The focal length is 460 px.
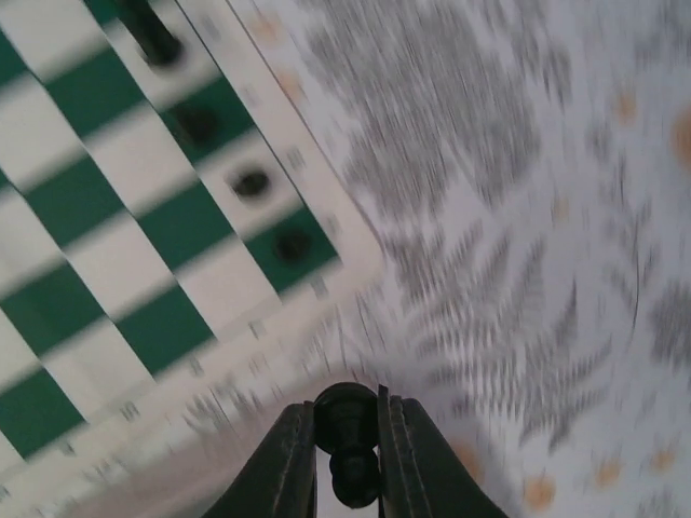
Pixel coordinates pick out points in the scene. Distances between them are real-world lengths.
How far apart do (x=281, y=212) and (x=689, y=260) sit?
9.16 inches

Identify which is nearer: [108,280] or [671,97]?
[108,280]

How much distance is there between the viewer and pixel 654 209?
25.9 cm

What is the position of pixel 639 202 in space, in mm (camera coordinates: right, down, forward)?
(164, -32, 257)

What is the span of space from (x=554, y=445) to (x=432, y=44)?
0.750ft

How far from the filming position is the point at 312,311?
9.33 inches

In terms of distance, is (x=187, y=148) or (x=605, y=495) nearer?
(x=187, y=148)

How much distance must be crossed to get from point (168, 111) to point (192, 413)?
15.0 cm

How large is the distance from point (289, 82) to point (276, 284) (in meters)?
0.10

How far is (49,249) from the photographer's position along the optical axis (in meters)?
0.22

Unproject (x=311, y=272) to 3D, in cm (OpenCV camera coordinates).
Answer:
(-1.7, 0.7, 23.5)

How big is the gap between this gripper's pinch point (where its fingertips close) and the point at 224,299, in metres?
0.15

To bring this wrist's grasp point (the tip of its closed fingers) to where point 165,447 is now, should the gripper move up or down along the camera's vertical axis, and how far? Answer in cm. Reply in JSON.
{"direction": "down", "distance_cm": 6.1}

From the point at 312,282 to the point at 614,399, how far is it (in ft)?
0.61

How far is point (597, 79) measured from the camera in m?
0.25

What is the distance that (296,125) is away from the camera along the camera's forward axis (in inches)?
9.05

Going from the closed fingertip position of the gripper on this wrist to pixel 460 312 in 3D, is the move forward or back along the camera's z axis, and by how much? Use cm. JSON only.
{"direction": "forward", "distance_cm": 15.3}

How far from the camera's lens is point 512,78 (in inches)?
9.57

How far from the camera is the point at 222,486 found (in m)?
0.24

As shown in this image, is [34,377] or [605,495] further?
[605,495]

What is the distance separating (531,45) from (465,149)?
6.5cm

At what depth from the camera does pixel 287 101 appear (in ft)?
0.75

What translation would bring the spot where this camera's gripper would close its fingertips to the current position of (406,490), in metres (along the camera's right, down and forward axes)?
(0.006, -0.005, -0.037)

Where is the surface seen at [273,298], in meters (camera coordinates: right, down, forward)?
(-0.036, 0.020, 0.234)

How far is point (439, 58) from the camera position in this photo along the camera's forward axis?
237 millimetres
